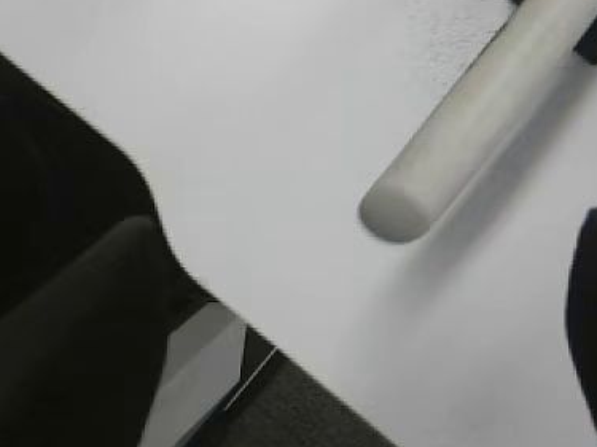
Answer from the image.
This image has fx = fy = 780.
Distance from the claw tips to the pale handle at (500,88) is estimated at 85 mm.
